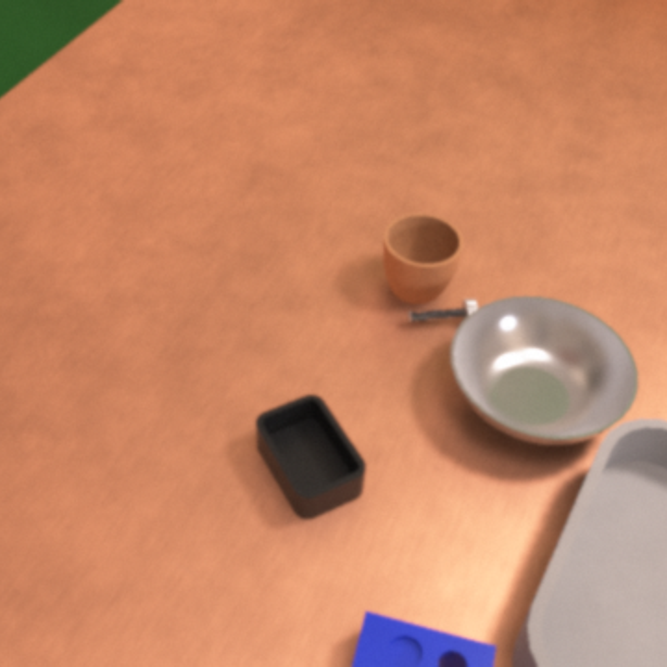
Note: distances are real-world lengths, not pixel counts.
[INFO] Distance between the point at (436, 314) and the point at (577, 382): 14.0 centimetres
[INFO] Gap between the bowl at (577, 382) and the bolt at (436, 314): 2.4 centimetres
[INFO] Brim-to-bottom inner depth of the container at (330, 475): 2.7 centimetres
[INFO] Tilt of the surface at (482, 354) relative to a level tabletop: 43 deg
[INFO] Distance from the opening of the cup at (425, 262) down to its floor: 5.6 centimetres
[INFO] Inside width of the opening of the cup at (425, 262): 6.7 centimetres
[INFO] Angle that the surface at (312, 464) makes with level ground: 0 deg
